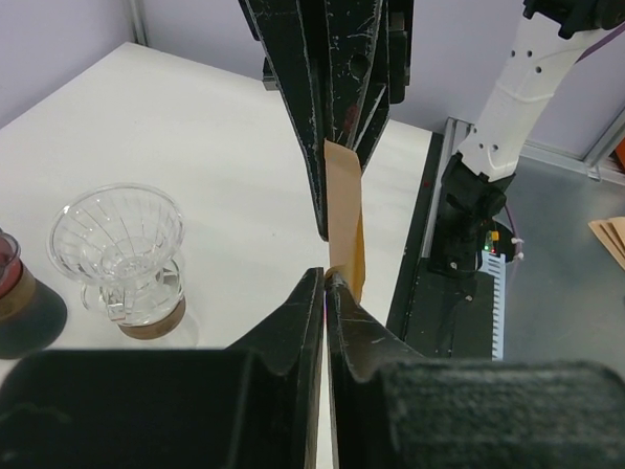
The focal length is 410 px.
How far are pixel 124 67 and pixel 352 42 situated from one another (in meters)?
0.859

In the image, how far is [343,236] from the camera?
0.576ft

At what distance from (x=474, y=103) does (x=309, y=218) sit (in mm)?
448

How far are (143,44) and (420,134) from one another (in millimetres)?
676

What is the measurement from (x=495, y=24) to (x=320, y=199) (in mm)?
705

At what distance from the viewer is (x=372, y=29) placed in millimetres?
146

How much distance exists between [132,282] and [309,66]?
0.233 meters

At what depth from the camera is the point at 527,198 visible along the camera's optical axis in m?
0.731

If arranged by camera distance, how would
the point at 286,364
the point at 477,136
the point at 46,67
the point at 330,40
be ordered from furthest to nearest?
the point at 46,67 → the point at 477,136 → the point at 330,40 → the point at 286,364

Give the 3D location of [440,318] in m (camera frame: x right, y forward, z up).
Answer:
(0.175, 0.556, -0.115)

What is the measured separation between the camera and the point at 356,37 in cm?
14.9

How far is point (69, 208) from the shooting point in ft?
1.125

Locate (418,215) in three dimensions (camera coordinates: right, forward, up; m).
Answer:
(0.177, 0.682, 0.033)

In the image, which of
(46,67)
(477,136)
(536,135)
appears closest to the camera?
(477,136)

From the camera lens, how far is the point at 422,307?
0.567 metres

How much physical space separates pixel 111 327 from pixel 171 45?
715 mm

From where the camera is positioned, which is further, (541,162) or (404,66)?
(541,162)

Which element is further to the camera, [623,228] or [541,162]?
[541,162]

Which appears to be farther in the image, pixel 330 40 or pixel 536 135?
pixel 536 135

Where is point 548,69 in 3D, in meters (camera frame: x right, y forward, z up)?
(0.244, 0.412, 0.171)

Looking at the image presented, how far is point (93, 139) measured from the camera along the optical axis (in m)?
0.708

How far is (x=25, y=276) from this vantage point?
427mm

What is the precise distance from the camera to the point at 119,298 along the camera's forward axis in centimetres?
32.7
